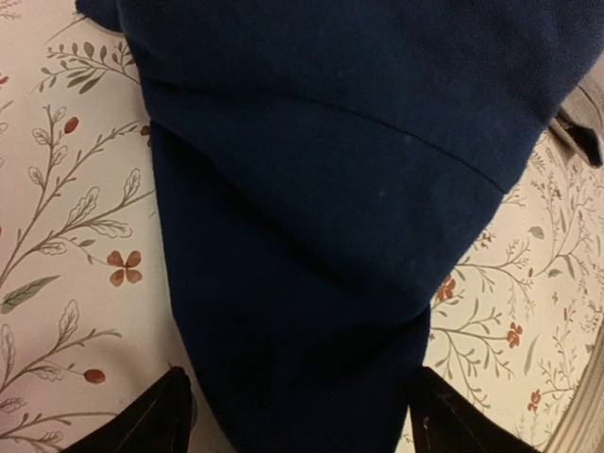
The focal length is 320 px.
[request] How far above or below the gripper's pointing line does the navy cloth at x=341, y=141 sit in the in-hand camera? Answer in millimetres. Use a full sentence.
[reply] In the eye-in-hand camera, the up/down gap between the gripper's aim and the navy cloth at x=341, y=141 is 70 millimeters up.
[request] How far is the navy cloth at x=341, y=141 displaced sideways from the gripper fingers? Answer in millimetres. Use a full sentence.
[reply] In the left-right direction, the navy cloth at x=341, y=141 is displaced from the claw by 11 millimeters to the right.
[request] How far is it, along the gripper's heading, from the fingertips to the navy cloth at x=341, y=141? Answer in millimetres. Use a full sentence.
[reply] The axial distance from the jaws to the navy cloth at x=341, y=141 is 26 millimeters.
